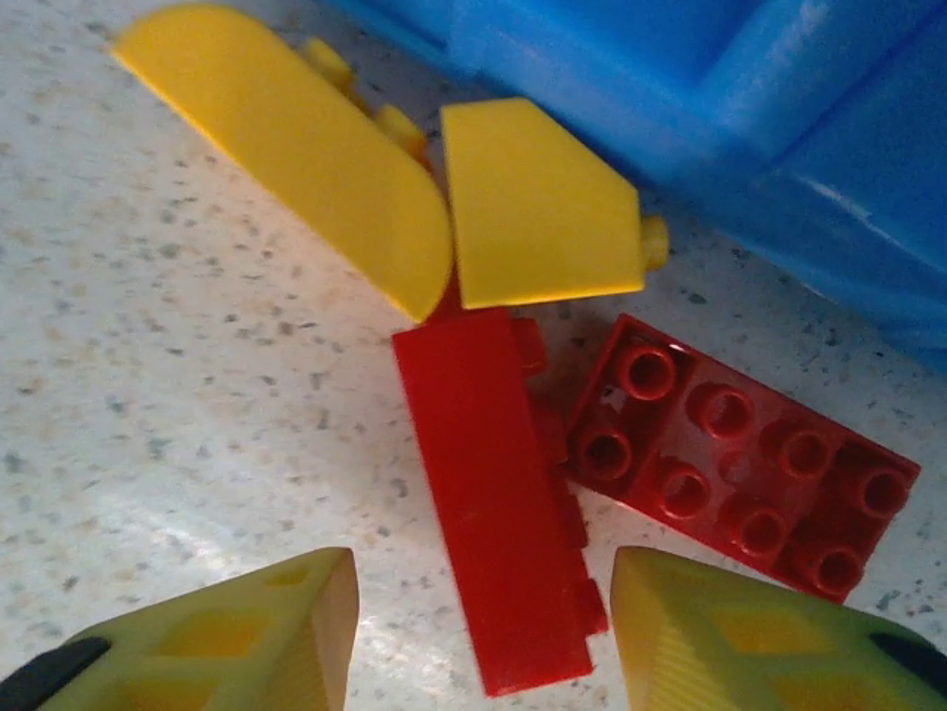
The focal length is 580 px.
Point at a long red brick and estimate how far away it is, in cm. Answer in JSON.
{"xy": [496, 496], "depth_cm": 9.4}
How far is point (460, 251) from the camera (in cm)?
9.0
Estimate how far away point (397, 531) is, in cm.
12.7
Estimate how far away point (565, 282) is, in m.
0.09
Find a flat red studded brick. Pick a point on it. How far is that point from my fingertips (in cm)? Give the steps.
Where the fingertips would meet: at (484, 576), depth ~ 9.3 cm
Flat red studded brick: at (740, 452), depth ~ 10.5 cm
Forward = object depth - fingertip depth = 10.5 - 9.3 = 1.2 cm
Right of the fingertips ~ 4.7 cm
Down from the fingertips ~ -1.8 cm
Distance = sqrt(forward**2 + right**2 + down**2) = sqrt(1.2**2 + 4.7**2 + (-1.8)**2) = 5.2 cm
